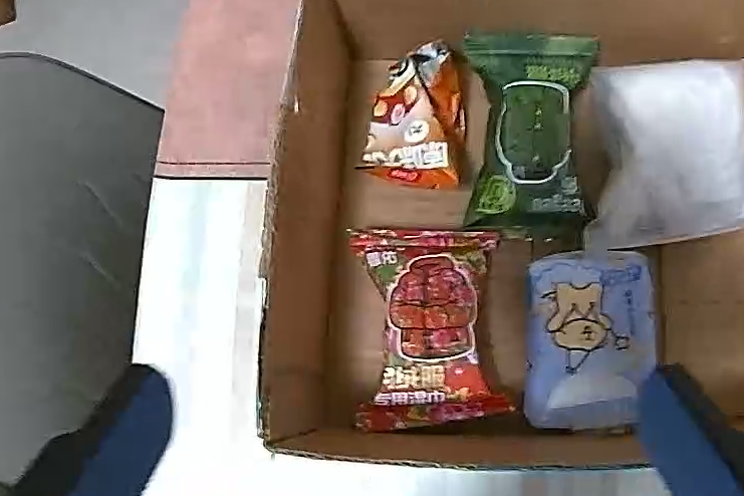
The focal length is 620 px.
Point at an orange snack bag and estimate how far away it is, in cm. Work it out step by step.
Pixel: (416, 131)
Endpoints: (407, 185), (428, 44)
Apparent size = √((428 - 407)² + (185 - 44)²) = 143 px
Real size ≈ 8.0 cm
Depth = focal length · real size / apparent size = 620 · 8.0 / 143 = 34.7 cm
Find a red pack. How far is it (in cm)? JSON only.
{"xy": [429, 323], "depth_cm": 30.8}
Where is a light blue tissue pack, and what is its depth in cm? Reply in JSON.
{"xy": [590, 340], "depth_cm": 30.8}
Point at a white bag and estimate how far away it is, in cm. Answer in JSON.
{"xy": [674, 148], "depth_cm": 31.0}
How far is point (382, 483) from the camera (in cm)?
32.6
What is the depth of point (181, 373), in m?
0.354
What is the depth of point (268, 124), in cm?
40.1
